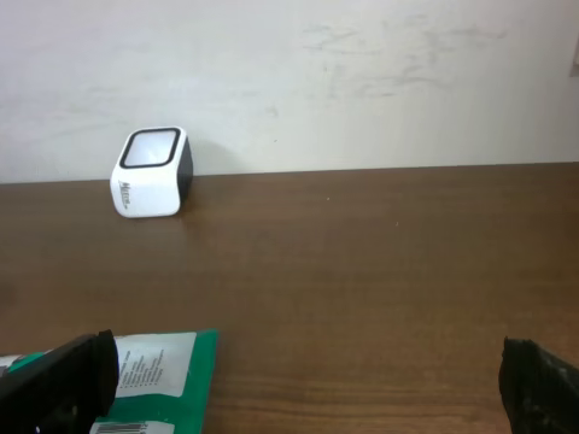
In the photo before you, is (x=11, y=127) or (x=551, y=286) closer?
(x=551, y=286)

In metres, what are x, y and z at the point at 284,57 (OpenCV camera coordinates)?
(-0.007, -0.224, 0.547)

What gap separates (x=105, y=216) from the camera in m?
0.55

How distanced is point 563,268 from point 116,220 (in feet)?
1.75

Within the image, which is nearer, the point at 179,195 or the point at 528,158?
the point at 179,195

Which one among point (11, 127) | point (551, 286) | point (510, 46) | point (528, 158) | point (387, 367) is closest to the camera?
point (387, 367)

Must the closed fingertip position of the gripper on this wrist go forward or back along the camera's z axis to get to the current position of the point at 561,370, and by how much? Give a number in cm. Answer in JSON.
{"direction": "back", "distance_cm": 2.2}

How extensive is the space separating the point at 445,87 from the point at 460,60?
3.8cm

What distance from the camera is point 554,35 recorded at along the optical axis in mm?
497

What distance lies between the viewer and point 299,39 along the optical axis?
1.749ft

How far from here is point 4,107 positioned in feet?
2.07

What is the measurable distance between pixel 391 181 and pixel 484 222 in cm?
15.4

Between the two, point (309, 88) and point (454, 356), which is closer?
point (454, 356)

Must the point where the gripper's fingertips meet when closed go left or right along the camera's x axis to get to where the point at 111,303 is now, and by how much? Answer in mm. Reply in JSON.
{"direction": "left", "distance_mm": 177}

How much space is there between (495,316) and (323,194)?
284 mm

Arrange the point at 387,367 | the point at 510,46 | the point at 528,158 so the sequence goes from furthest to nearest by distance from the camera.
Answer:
the point at 528,158
the point at 510,46
the point at 387,367

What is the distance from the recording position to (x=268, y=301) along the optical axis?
368 mm

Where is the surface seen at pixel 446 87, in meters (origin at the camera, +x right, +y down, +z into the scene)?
(0.223, -0.183, 0.545)

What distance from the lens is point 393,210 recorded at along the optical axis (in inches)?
19.59

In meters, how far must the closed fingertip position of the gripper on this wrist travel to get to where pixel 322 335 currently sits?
0.24

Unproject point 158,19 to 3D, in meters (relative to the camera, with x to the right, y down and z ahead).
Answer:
(-0.180, -0.272, 0.540)

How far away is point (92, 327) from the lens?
35.9 cm

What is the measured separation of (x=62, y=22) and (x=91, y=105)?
118 millimetres

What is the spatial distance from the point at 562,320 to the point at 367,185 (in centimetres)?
30.7

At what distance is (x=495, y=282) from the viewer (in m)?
0.36

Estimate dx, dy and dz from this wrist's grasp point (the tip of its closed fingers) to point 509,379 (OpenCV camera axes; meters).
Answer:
(0.049, 0.003, -0.006)

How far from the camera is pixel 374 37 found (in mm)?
522
